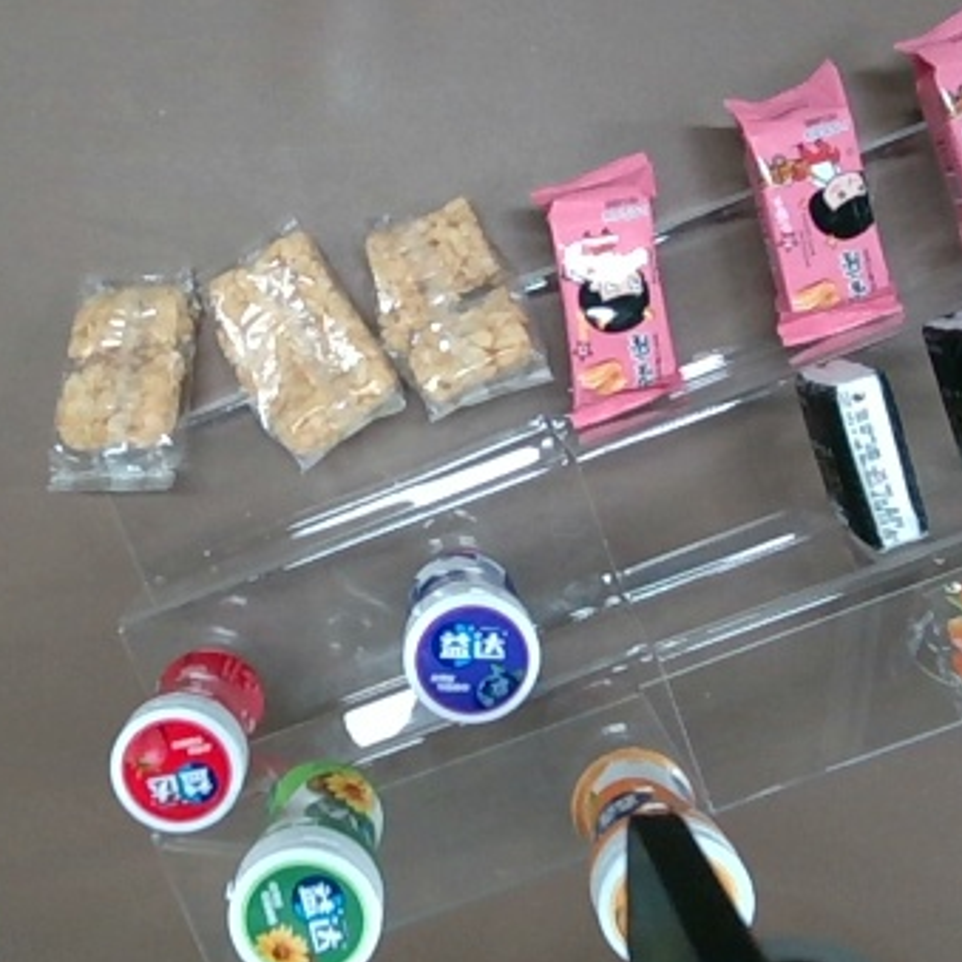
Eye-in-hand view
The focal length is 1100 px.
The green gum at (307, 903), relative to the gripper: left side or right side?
That's left.
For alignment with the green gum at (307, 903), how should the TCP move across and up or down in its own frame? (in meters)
Move the gripper 0.018 m to the left and 0.135 m down.
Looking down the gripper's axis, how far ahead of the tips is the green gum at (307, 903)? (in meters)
Around 0.213 m to go.
